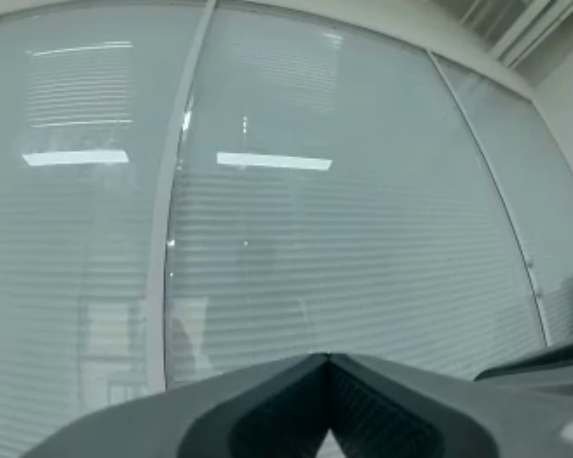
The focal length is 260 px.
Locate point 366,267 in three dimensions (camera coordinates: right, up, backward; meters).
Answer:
(0.174, -0.085, -0.553)

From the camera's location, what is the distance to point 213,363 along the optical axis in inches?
16.90

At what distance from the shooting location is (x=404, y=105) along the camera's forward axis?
2.679 feet

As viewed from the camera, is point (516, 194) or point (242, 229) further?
point (516, 194)

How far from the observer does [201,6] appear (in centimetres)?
82.7

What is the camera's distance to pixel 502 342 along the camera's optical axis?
1.770 ft

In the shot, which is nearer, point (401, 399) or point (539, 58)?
point (401, 399)

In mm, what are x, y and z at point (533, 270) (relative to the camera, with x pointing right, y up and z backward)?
(830, -151, -658)

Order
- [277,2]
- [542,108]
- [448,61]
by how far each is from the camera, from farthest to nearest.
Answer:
[542,108], [448,61], [277,2]

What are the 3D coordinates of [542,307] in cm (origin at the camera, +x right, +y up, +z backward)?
(82.9, -27.0, -60.9)

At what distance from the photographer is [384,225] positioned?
0.603 m

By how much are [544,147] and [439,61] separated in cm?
81.4

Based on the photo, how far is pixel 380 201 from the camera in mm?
630

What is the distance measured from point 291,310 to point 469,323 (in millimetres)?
456

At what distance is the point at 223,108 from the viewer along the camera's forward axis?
2.110ft

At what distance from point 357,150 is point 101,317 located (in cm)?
69.1

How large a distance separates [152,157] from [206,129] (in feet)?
0.472

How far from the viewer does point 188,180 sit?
0.550 m

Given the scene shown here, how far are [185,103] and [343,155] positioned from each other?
43.2cm

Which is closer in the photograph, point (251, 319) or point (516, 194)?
point (251, 319)

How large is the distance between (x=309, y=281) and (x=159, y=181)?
371mm

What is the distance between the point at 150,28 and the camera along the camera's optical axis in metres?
0.720

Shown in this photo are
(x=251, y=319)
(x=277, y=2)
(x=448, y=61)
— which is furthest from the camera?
(x=448, y=61)
